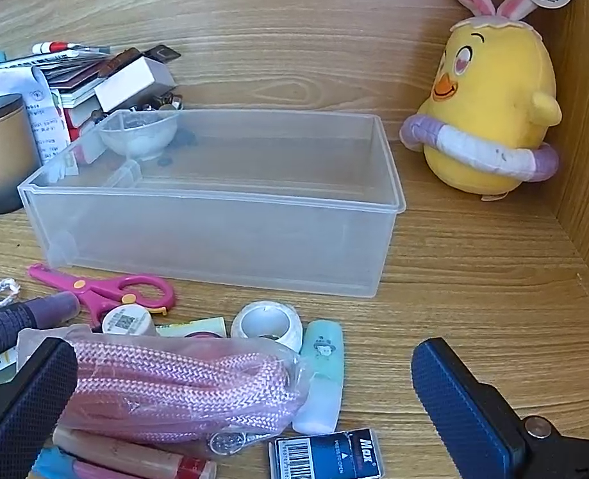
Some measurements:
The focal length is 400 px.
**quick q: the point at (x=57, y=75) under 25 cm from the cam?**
no

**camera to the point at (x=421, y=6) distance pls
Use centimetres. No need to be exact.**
The estimated depth of the point at (x=421, y=6) from the camera is 38 cm.

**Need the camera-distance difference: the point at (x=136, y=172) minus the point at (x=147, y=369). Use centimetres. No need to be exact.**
Along the viewing axis, the point at (x=136, y=172) lies beyond the point at (x=147, y=369) by 26 cm.

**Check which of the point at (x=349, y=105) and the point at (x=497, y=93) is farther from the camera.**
Of the point at (x=349, y=105) and the point at (x=497, y=93), the one farther from the camera is the point at (x=349, y=105).

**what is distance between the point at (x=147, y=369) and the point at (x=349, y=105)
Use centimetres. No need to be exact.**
The point at (x=147, y=369) and the point at (x=349, y=105) are 41 cm apart.

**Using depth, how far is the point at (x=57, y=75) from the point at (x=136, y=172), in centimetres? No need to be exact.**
The estimated distance from the point at (x=136, y=172) to the point at (x=57, y=75) is 15 cm.

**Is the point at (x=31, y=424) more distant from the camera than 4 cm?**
yes

